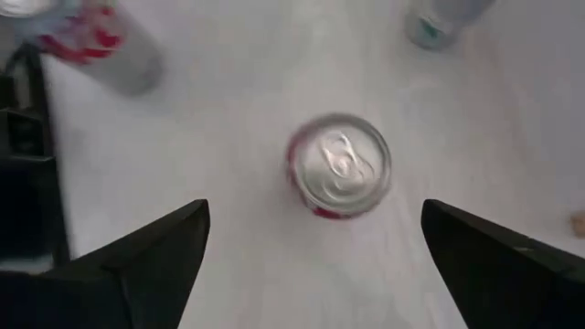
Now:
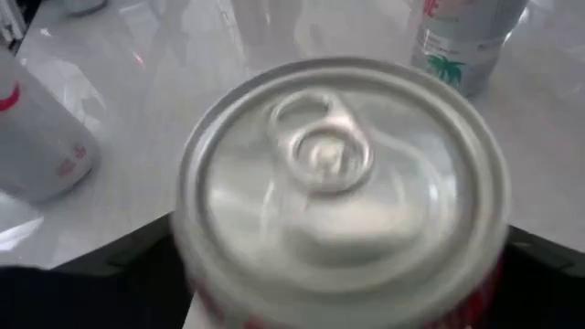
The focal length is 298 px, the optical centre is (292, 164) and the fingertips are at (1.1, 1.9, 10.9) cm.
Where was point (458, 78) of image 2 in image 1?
[434, 39]
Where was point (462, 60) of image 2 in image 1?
[440, 29]
